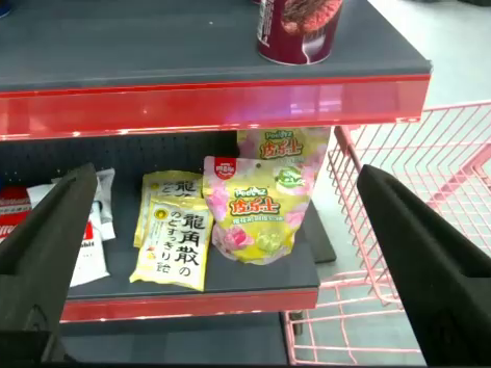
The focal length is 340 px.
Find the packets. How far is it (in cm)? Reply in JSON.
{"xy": [171, 239], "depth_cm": 64.1}
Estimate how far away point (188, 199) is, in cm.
69.3
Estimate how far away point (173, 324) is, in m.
0.929
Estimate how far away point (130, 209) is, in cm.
71.8
